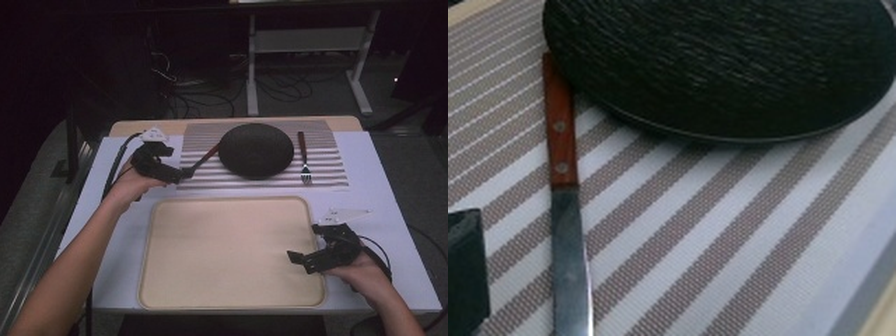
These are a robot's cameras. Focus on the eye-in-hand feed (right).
distance from camera to the striped mat at (725,231) = 219 millimeters.
distance from camera to the knife at (567,253) = 200 millimeters.
distance from camera to the plate at (721,27) = 304 millimeters.
distance from camera to the spot at pixel (692,128) = 228 millimeters.
